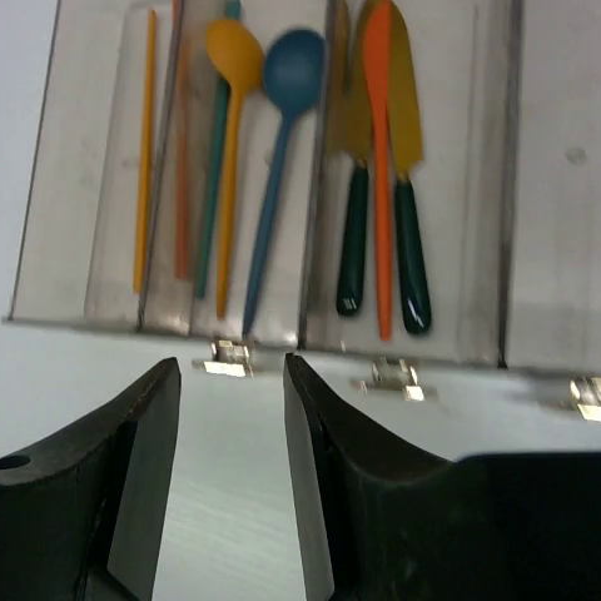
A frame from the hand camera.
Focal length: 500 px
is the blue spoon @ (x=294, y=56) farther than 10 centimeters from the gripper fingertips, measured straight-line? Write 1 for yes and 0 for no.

1

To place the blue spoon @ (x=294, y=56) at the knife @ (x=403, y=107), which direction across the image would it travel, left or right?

right

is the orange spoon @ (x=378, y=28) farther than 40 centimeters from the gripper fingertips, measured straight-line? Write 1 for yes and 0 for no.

0

